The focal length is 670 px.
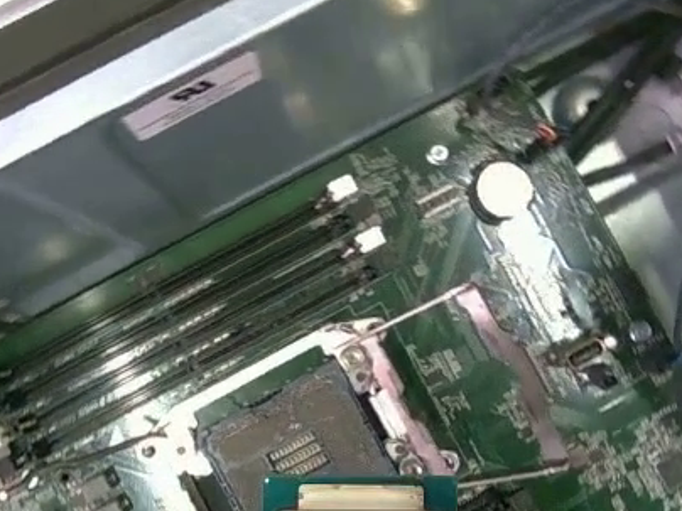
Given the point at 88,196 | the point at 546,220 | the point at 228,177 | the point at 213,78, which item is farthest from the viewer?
the point at 546,220

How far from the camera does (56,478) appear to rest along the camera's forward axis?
0.238 metres

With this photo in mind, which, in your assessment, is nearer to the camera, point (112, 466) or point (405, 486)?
point (405, 486)

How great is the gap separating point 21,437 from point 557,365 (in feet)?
0.649

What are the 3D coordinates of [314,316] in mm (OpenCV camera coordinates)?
(-10, 23, 247)

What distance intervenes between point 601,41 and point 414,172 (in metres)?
0.099

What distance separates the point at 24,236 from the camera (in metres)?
0.165

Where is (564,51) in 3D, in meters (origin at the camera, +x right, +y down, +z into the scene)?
(0.090, -0.082, 0.277)

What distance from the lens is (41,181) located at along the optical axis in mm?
139

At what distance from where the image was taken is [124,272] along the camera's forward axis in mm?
247

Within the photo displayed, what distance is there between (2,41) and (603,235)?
218 mm

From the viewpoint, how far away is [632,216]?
27.2 cm

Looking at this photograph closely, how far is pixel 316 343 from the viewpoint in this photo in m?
0.245

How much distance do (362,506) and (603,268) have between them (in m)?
0.154

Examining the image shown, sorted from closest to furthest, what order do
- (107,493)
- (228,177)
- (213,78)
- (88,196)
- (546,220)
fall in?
1. (213,78)
2. (88,196)
3. (228,177)
4. (107,493)
5. (546,220)

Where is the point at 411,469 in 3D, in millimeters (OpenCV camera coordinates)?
(25, 77, 236)

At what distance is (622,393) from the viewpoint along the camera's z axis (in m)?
0.250

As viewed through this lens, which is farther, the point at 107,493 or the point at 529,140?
the point at 529,140

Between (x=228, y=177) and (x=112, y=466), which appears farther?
(x=112, y=466)

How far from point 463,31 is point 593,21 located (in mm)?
98

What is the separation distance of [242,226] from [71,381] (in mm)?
85

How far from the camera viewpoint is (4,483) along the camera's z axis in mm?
236

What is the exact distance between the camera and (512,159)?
25.7 cm
